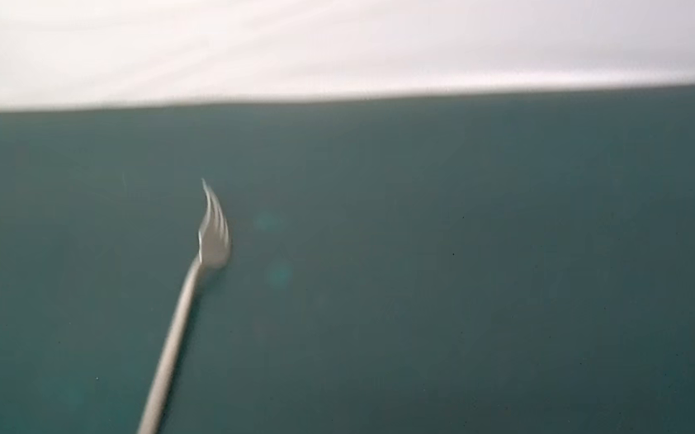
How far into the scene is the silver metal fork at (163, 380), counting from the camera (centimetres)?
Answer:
about 27.1 centimetres
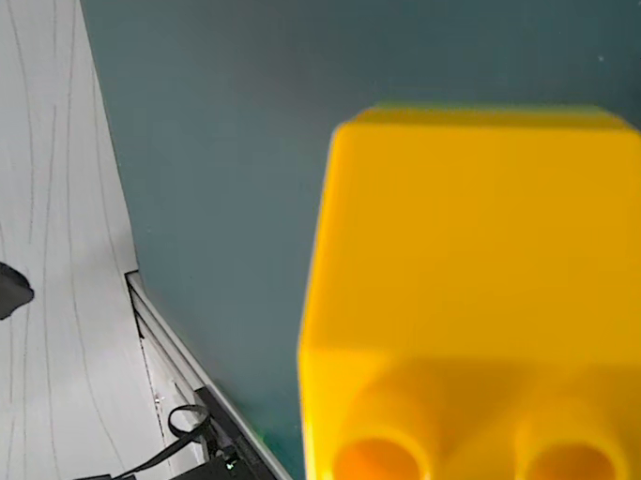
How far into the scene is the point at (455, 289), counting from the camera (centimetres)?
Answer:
about 7.3 centimetres
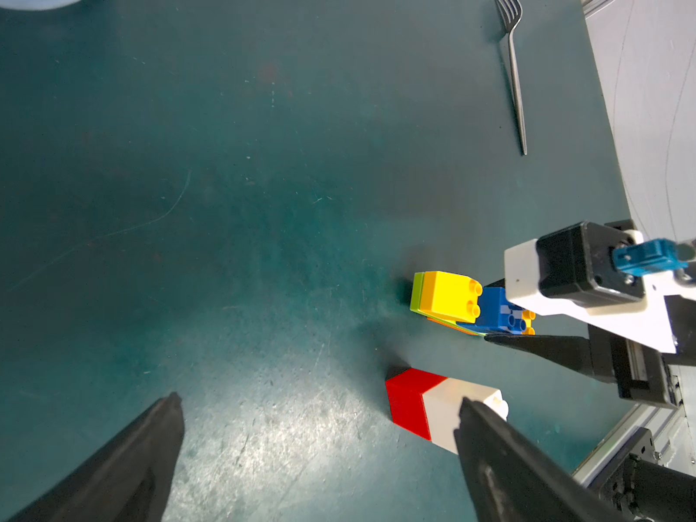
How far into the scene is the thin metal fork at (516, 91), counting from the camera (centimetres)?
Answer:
about 41.6 centimetres
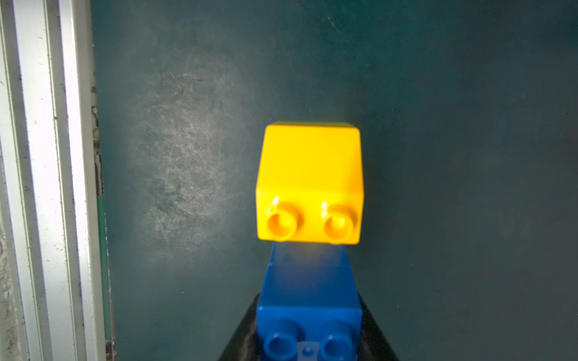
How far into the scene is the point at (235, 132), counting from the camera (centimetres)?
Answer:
about 19.3 centimetres
